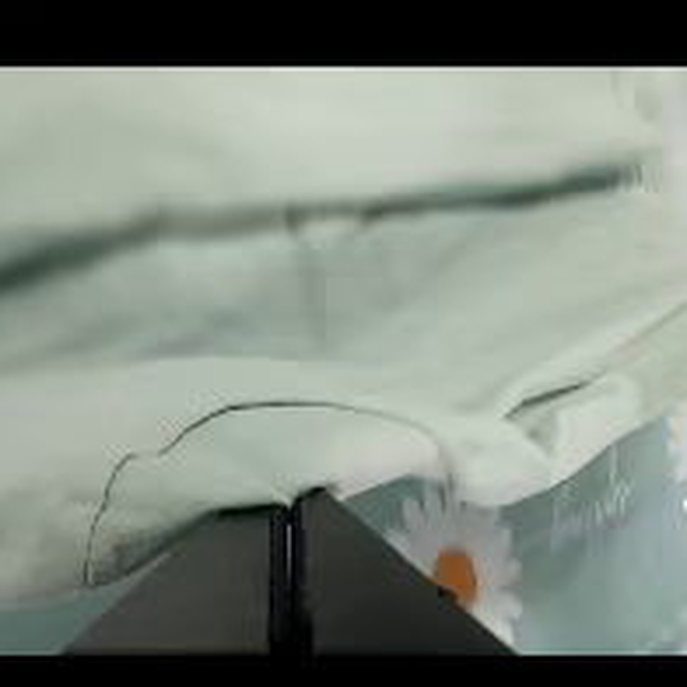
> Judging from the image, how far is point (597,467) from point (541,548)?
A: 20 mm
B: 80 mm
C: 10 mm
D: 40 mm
B
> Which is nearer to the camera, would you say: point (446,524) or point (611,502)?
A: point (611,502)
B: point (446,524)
B
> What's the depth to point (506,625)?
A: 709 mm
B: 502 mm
B
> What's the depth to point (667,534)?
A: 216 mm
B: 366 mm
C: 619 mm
C
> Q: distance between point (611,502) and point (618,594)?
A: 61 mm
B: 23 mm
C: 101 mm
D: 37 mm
A
